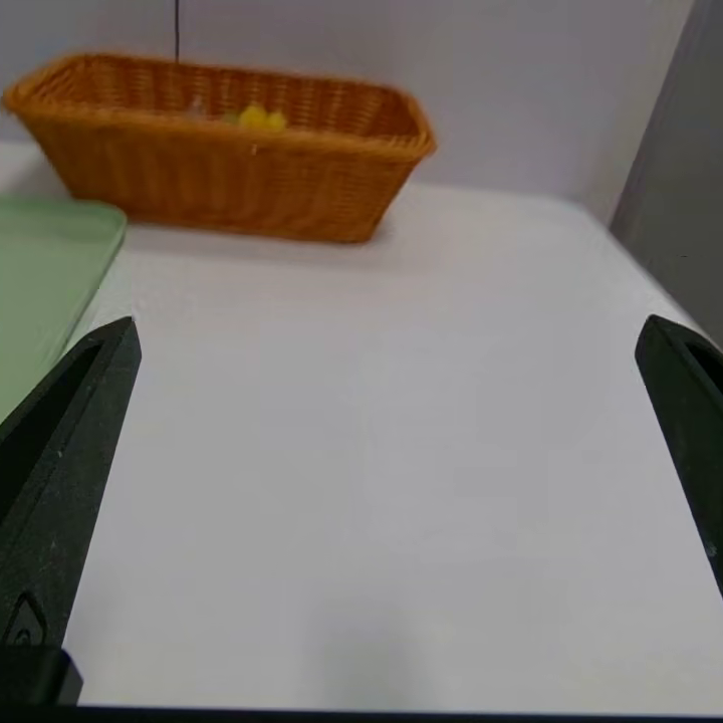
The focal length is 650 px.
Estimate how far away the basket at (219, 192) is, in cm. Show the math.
Actual size ≈ 25.3 cm
Edges: (26, 127), (411, 169)
Apparent size = √((411 − 26)² + (169 − 127)²) = 387 px
Distance from the camera = focal length × actual size / apparent size = 650 × 25.3 / 387 = 42.5 cm
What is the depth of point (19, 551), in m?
0.07
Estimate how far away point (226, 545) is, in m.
0.25
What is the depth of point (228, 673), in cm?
20.7
